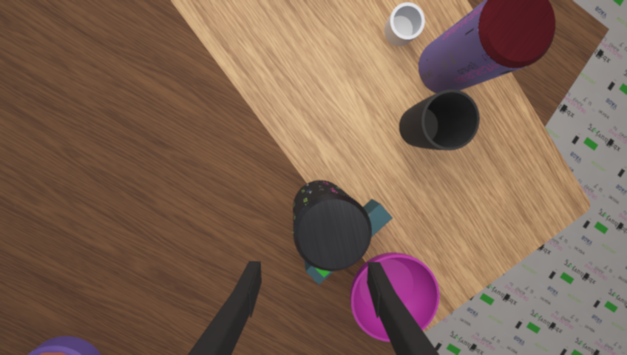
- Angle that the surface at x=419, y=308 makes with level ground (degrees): 63 degrees
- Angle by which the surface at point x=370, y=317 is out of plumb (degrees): 33 degrees
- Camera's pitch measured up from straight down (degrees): 7 degrees
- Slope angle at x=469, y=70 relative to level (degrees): 90 degrees
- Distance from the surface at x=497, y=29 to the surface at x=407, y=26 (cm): 13.2 centimetres
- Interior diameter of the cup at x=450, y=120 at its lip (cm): 5.4 centimetres
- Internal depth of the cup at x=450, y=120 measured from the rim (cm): 7.0 centimetres
